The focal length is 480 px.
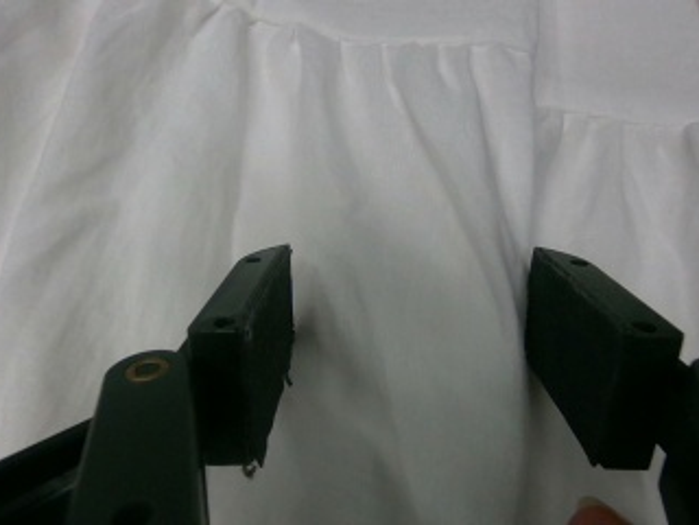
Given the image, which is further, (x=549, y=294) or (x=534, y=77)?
(x=534, y=77)

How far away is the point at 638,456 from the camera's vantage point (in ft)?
0.232

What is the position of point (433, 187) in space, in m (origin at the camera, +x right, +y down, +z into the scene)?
(0.024, -0.021, 0.134)

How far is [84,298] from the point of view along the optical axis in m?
0.122

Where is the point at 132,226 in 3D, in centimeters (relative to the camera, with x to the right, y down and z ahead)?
(-6.1, -1.0, 13.5)

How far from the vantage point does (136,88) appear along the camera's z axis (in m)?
0.168

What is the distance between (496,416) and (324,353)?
41mm

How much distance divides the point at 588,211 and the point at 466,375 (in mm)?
68

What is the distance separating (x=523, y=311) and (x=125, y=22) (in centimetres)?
17.4

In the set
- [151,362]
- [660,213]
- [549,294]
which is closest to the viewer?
[151,362]

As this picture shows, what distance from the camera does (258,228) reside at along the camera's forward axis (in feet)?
0.453

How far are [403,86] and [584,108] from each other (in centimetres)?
6.4

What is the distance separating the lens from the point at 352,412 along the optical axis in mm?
103

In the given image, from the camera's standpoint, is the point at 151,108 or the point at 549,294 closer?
the point at 549,294

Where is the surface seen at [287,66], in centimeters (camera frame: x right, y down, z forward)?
(-2.2, -7.0, 16.9)

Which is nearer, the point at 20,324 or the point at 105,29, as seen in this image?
the point at 20,324

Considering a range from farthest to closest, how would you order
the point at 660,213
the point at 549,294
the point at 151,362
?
the point at 660,213, the point at 549,294, the point at 151,362

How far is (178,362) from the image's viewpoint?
0.216 feet

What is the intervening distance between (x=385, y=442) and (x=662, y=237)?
96 millimetres

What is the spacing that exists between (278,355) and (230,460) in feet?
0.068

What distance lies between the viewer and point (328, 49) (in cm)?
17.4

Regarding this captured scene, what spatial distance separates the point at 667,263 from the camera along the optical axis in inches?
4.83

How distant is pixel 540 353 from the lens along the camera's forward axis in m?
0.097
